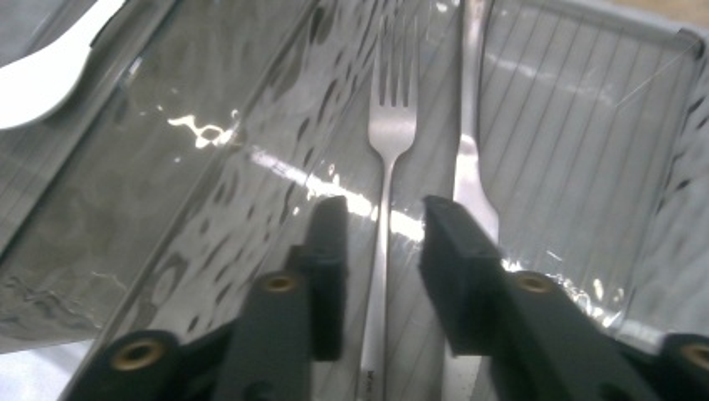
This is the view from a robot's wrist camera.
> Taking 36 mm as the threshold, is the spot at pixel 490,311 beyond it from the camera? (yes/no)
Yes.
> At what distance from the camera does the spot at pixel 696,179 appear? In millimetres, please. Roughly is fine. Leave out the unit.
144
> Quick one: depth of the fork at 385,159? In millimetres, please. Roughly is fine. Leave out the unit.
176
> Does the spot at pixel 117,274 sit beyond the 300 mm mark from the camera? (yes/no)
No.
